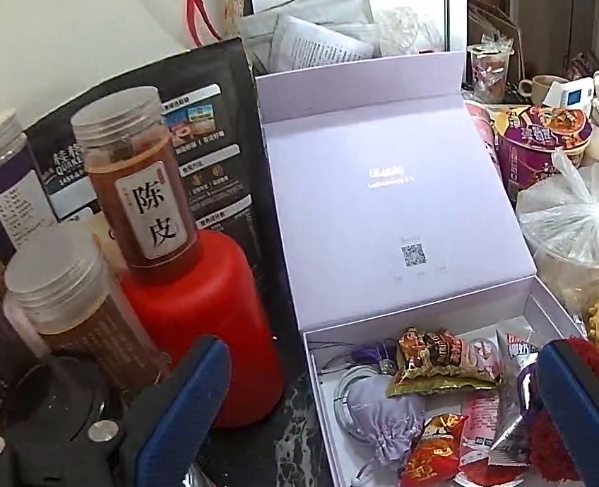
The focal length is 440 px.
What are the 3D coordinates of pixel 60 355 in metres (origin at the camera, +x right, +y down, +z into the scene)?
(-0.132, 0.060, 0.205)

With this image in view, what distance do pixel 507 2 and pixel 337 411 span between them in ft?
12.659

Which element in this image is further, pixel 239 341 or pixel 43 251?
pixel 239 341

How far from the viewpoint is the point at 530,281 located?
358 mm

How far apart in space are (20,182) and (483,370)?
0.364 meters

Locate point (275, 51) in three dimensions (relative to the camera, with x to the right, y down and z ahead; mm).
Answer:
(-40, -261, 555)

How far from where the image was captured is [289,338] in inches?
16.76

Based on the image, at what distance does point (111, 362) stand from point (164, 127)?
139 mm

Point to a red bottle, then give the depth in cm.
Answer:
(201,308), 27.6 cm

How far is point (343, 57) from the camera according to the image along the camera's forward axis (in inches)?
19.63

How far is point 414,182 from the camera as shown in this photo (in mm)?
401

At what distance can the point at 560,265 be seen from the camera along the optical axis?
1.097ft

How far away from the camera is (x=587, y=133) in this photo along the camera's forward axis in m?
0.441

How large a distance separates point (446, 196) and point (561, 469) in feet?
0.868

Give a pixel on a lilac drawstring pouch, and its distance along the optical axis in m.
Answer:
(385, 417), 0.286 m

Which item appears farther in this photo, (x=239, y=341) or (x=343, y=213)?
(x=343, y=213)

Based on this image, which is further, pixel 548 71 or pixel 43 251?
pixel 548 71

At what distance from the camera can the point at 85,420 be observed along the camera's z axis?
0.166m

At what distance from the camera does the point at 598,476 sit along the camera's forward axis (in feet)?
0.205

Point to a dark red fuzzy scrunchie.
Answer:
(551, 446)
